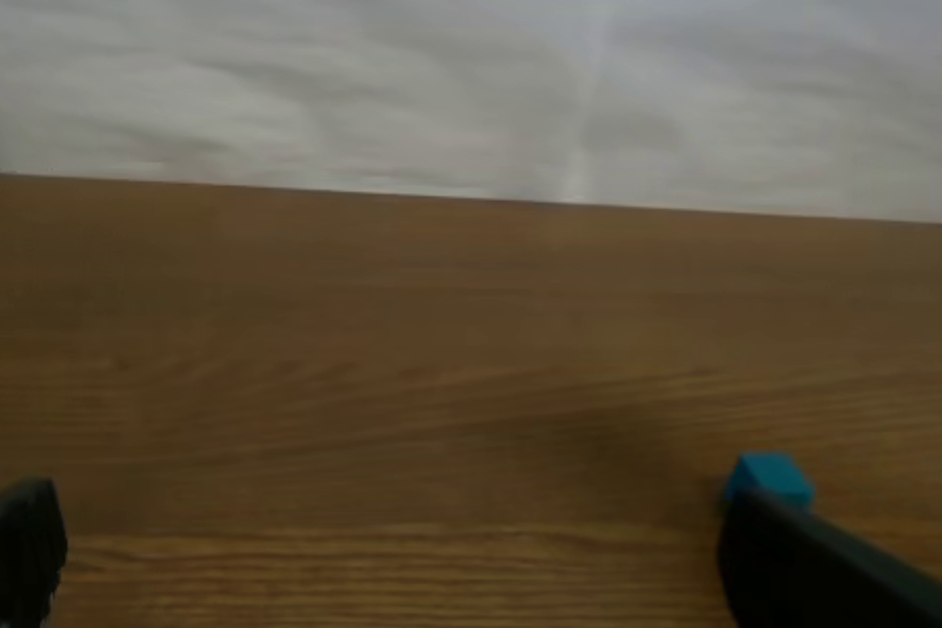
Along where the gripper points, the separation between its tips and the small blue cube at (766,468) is 19.6 cm.
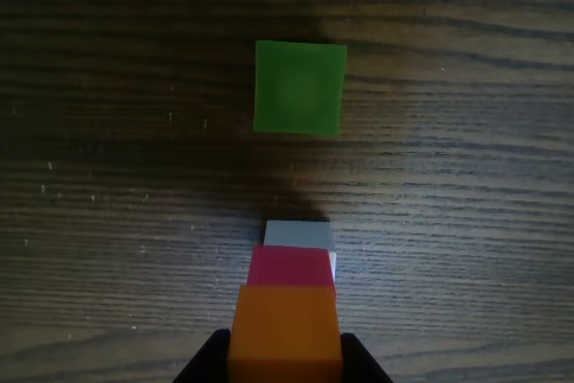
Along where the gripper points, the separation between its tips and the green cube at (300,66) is 4.7 cm.
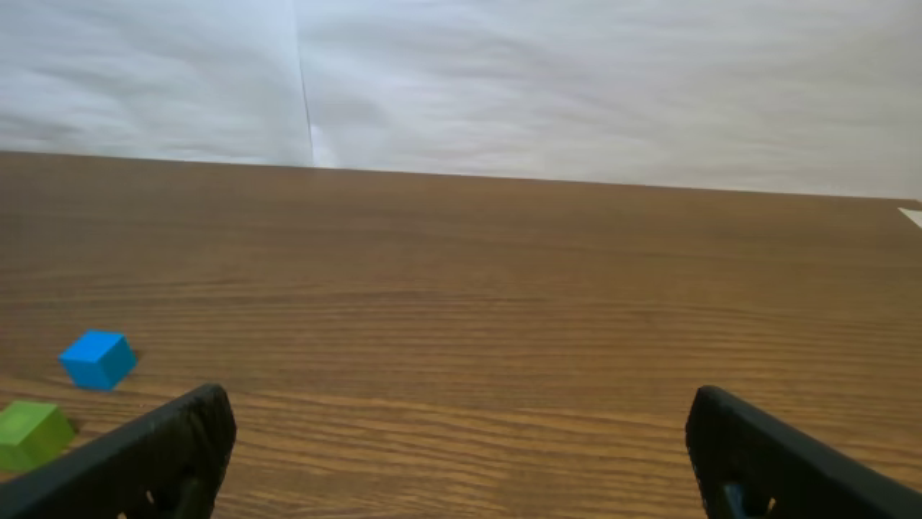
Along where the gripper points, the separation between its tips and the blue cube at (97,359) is 16.0 cm.
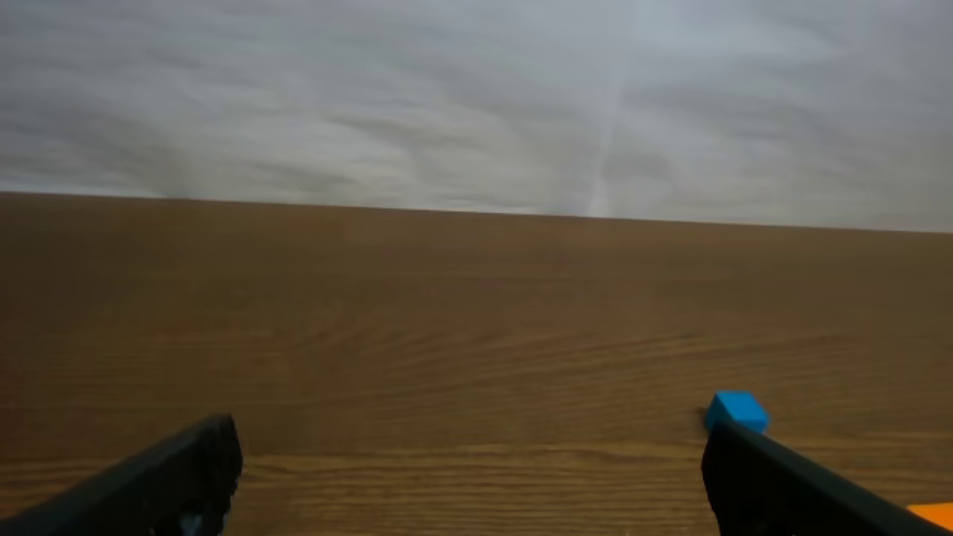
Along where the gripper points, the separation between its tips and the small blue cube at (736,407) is 19.4 cm.
